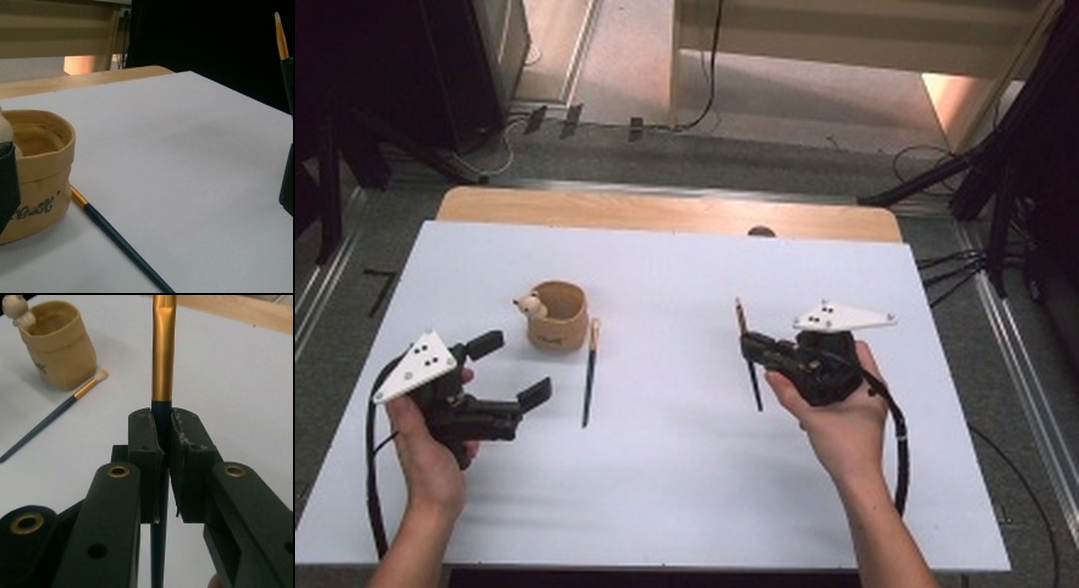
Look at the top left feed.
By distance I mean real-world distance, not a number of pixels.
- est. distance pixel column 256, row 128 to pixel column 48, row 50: 144.9 cm
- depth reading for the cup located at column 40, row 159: 16.1 cm
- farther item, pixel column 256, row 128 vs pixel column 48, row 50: pixel column 48, row 50
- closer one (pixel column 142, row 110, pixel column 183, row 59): pixel column 142, row 110
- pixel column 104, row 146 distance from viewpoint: 32.0 cm
